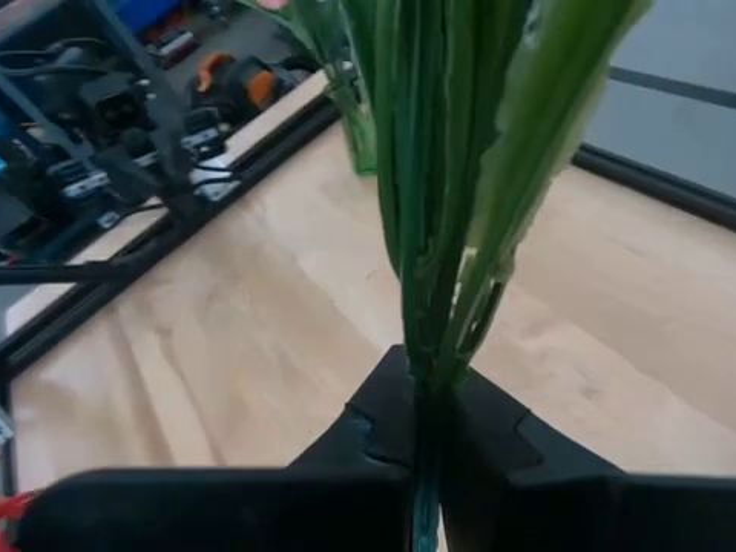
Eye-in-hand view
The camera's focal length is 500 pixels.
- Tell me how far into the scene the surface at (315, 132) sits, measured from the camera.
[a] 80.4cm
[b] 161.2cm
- a
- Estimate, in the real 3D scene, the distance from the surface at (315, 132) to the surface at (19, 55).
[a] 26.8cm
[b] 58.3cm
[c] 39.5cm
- c
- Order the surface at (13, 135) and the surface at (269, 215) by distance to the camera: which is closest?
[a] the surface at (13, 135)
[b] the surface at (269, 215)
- b
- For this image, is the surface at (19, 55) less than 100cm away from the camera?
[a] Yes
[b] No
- a
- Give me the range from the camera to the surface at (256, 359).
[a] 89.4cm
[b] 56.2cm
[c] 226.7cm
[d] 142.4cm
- b
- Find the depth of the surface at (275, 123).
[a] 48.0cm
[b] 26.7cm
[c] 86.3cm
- c
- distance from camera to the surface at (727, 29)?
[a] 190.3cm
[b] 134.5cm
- a
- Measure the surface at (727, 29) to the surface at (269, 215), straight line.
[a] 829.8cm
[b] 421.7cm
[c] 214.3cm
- c
